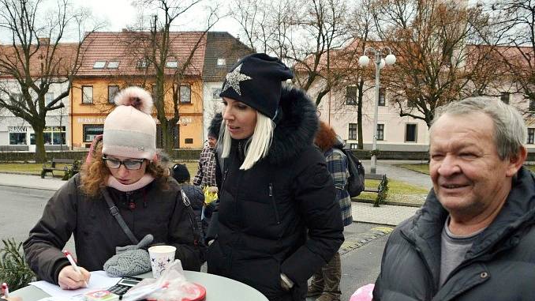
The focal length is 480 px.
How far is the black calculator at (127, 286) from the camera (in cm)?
213.9
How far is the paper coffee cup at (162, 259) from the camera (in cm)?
221.7
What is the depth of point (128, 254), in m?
2.34
